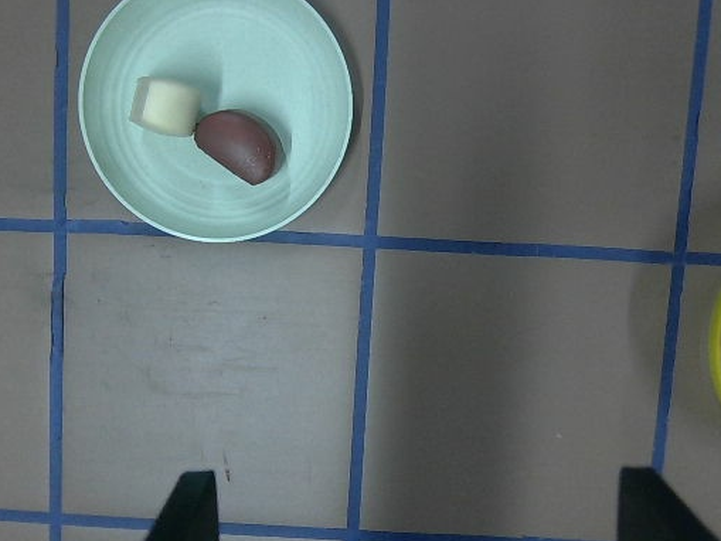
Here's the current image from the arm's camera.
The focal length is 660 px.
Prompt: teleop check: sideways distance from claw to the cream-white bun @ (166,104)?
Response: Around 14.6 cm to the left.

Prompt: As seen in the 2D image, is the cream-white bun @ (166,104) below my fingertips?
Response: No.

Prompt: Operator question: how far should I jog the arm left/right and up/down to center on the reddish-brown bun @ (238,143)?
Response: Shift 10.0 cm to the left and 9.9 cm up.

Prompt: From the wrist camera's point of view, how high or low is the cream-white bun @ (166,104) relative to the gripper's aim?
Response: It's 12.5 cm up.

